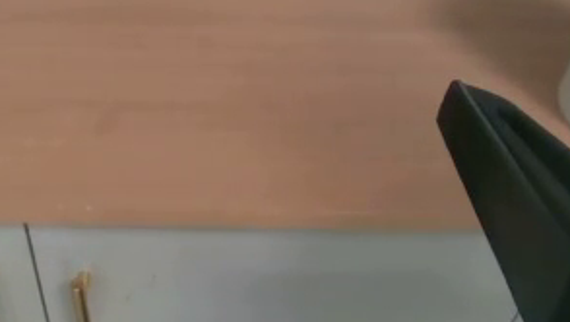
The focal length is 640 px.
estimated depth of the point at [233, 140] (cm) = 47.5
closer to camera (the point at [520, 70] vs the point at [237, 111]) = point at [237, 111]
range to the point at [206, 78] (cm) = 52.9
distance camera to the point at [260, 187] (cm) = 44.3
